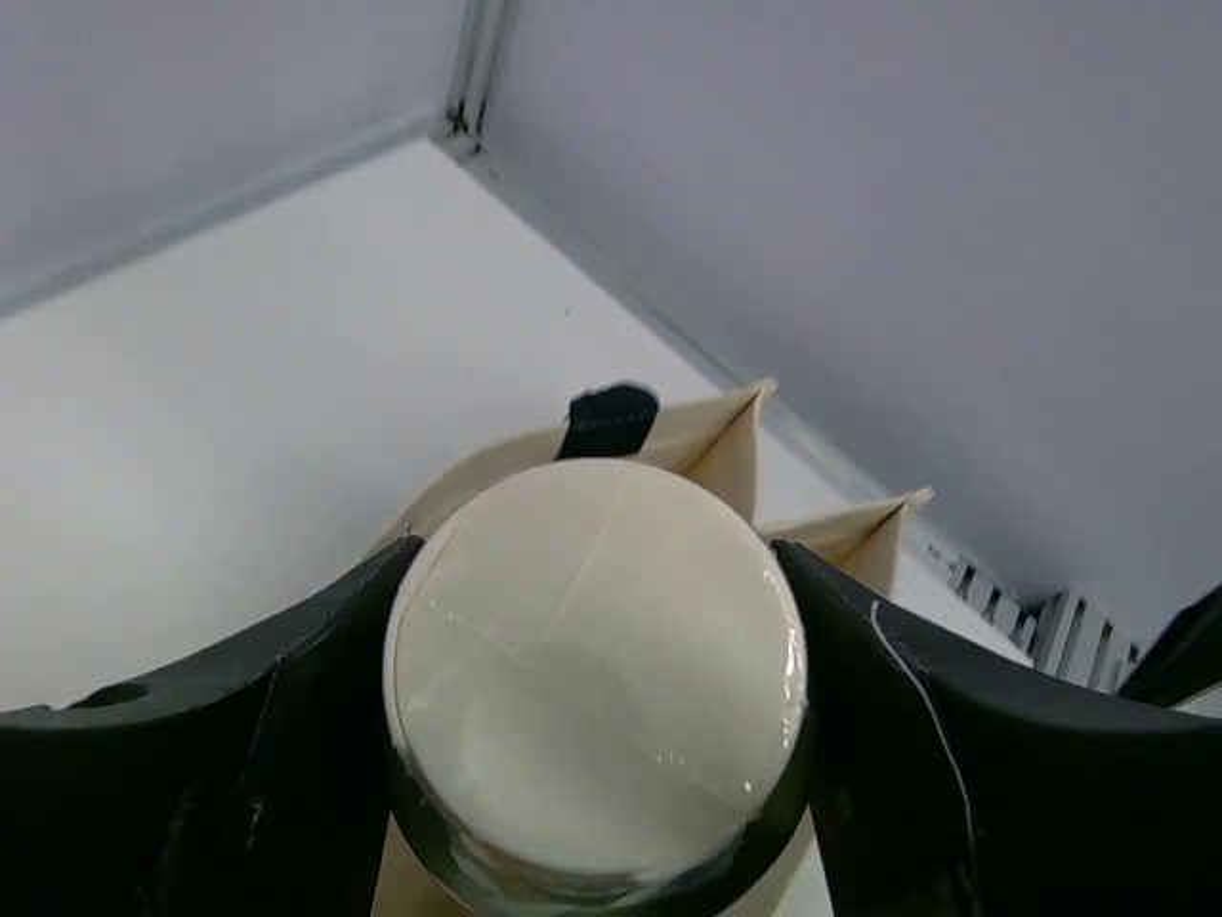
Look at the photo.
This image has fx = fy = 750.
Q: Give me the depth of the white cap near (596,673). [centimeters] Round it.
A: 9 cm.
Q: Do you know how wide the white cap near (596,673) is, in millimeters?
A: 53 mm.
